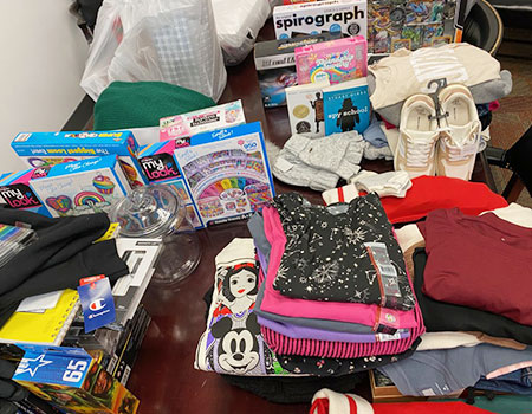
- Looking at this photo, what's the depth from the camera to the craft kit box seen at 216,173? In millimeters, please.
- 1056 mm
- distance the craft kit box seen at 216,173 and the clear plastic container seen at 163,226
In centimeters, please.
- 15.9 cm
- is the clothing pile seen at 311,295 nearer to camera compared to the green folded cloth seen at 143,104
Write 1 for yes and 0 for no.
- 1
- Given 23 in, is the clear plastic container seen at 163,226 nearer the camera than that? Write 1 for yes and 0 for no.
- 0
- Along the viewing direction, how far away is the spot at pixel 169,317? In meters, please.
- 1.013 m
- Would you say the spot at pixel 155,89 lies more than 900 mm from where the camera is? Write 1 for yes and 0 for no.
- 1
